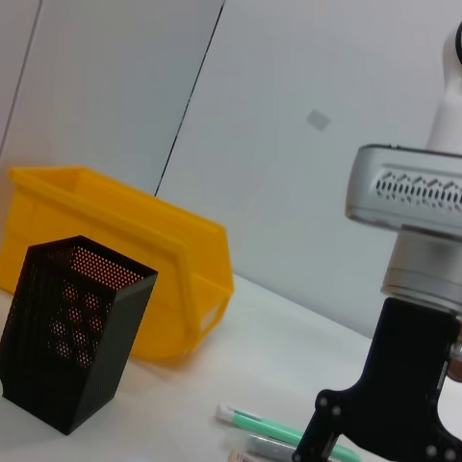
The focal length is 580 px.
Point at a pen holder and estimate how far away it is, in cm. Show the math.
Location: (70, 332)
Edge pixels: (37, 417), (99, 243)
Size in the image = √((99 - 37)² + (417 - 243)²) = 185 px
Real size ≈ 13.1 cm
Depth = focal length · real size / size in the image = 580 · 13.1 / 185 = 41.1 cm
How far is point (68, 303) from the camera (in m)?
0.38
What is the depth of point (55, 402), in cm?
39.4
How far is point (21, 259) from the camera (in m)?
0.55
